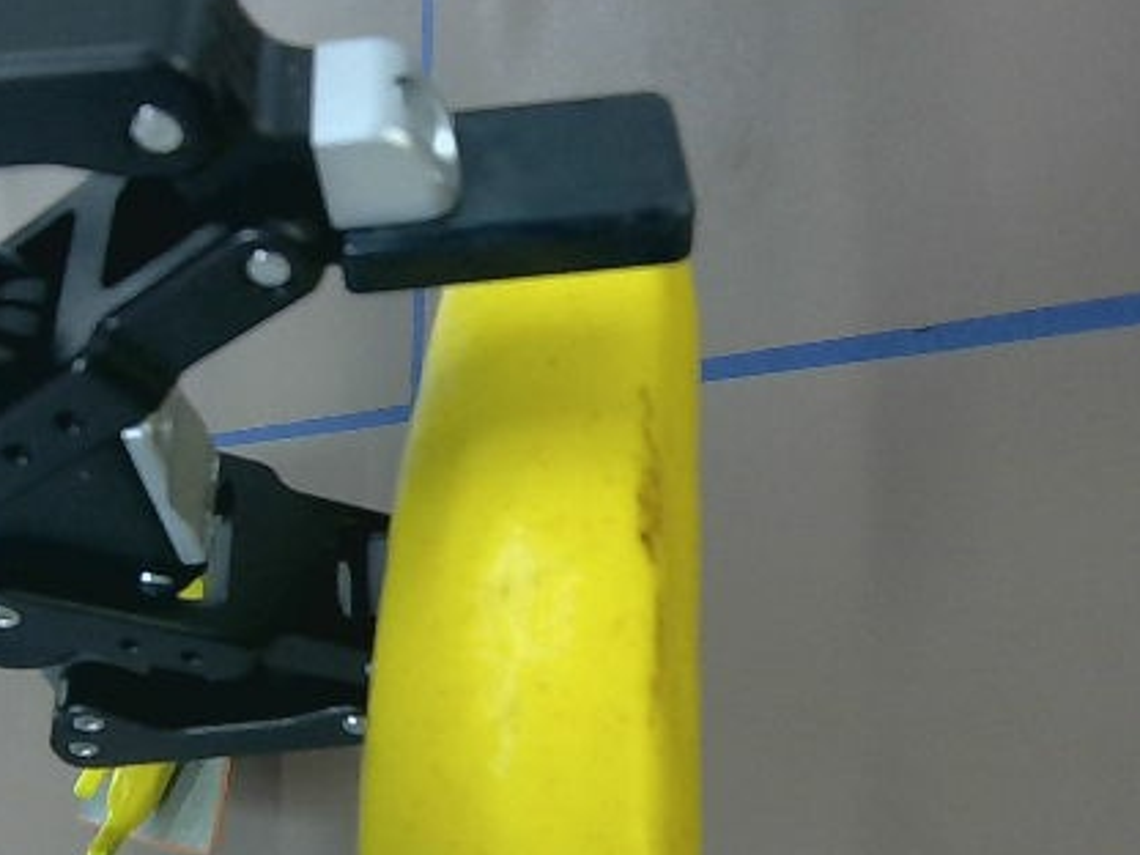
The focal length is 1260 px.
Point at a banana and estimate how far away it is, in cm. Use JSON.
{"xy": [535, 765], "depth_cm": 14.1}
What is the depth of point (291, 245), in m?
0.147
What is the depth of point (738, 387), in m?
0.520
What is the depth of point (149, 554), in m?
0.209
